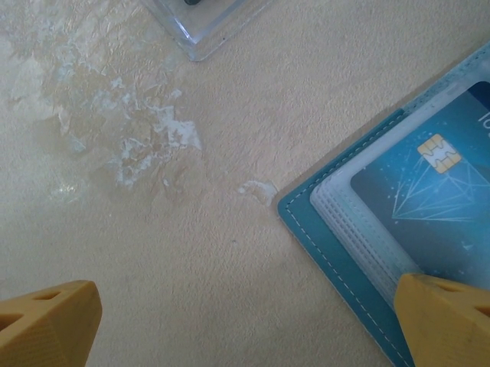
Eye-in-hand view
[request] How far past the fingertips, in the pointing direction, is the blue credit card at (426, 187)?
[reply] 1.5 centimetres.
[request] Do the fingers need to come up or go down in the wrist cam's view to aim at the blue credit card at (426, 187)?
(A) up
(B) down
[reply] A
[request] gripper to the blue credit card at (426, 187): go left or go right?
(A) left
(B) right
[reply] B
